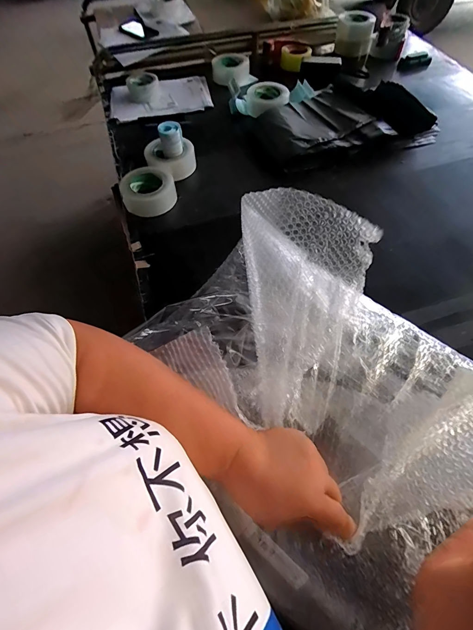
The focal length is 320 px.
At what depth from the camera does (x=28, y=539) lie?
147 millimetres

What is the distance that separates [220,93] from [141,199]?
19.69 inches

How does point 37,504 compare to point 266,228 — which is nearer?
point 37,504

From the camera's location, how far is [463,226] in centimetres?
72.1

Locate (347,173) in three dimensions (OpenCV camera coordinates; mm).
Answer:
(269, -342, 775)

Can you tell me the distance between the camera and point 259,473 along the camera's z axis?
0.943 feet

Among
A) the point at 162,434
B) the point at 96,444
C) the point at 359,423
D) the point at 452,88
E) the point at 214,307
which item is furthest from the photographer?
the point at 452,88

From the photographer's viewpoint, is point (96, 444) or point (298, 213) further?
point (298, 213)

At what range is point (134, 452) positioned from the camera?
223 mm

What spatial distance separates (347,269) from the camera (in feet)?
1.206

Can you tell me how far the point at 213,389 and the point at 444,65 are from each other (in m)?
1.301

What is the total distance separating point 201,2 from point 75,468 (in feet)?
4.971

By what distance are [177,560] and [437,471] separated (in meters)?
0.263

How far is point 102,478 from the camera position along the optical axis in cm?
19.2

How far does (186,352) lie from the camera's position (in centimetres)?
34.6

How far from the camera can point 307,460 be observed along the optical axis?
0.955ft

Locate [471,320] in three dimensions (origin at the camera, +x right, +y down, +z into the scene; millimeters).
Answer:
(436, 10, 595)

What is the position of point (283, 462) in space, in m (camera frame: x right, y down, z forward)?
(0.043, 0.134, 0.291)

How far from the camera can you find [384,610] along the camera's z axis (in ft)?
0.954

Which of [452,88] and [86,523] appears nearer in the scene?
[86,523]

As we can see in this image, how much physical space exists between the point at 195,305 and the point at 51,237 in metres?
1.605

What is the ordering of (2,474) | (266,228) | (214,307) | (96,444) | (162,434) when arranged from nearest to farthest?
(2,474) → (96,444) → (162,434) → (266,228) → (214,307)

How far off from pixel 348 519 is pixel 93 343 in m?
0.287
